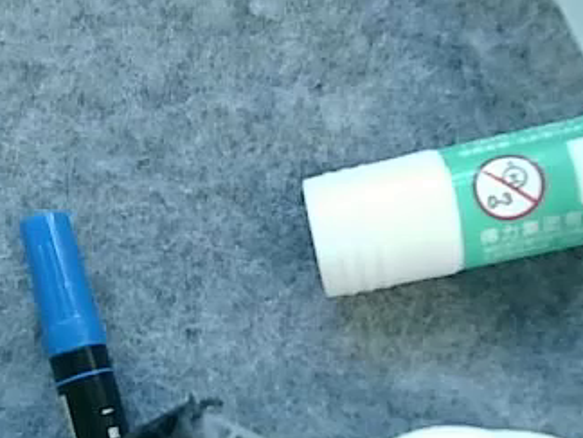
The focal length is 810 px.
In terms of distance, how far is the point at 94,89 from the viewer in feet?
0.480

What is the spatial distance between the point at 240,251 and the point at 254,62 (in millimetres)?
34

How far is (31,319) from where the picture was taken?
0.452ft

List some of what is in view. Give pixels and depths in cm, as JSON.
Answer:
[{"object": "green glue stick", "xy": [474, 202], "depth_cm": 12.3}, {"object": "blue-capped black pen", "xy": [63, 305], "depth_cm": 13.1}]

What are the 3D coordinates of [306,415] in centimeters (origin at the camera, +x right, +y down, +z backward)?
(0.3, 3.2, -13.3)

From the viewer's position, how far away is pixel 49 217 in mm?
135

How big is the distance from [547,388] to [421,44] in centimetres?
6.1

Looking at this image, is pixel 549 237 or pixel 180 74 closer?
pixel 549 237

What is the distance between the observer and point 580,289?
135 millimetres

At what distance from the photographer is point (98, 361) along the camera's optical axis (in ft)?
0.425

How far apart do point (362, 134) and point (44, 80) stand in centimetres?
5.8

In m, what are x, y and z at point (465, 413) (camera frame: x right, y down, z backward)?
(0.028, 0.031, -0.132)

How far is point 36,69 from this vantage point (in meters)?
0.147

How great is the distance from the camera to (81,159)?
14.4cm

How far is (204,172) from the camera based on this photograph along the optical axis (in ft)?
0.469
